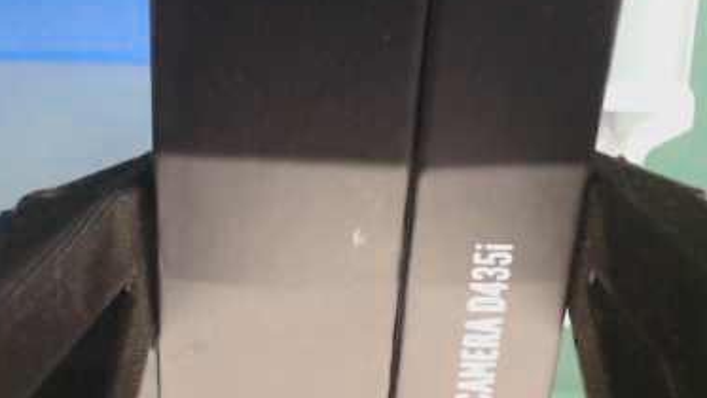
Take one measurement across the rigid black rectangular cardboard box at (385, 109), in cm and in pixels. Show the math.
Actual size ≈ 5.1 cm
Edges: (154, 109), (599, 109)
Size in pixels = 599 - 154 = 445 px
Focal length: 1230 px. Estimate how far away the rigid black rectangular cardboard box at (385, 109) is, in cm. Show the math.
Depth = focal length * actual size / size in pixels = 1230 * 5.1 / 445 = 14.1 cm
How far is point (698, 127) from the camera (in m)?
0.46
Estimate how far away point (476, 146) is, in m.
0.14
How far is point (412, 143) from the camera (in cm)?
14.1
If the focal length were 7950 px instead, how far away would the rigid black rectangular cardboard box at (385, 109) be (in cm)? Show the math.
Depth = focal length * actual size / size in pixels = 7950 * 5.1 / 445 = 91.1 cm
